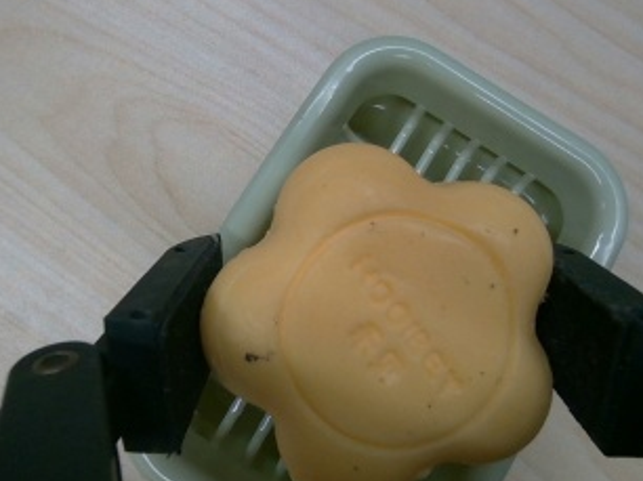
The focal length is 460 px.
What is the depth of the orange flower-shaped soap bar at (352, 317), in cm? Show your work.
Actual size ≈ 5.6 cm
Edges: (202, 317), (532, 317)
Size in pixels = 532 - 202 = 330 px
Distance from the camera = focal length * actual size / size in pixels = 460 * 5.6 / 330 = 7.8 cm
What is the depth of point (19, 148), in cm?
13.8
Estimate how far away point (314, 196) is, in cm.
7.7
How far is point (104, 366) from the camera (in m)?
0.066
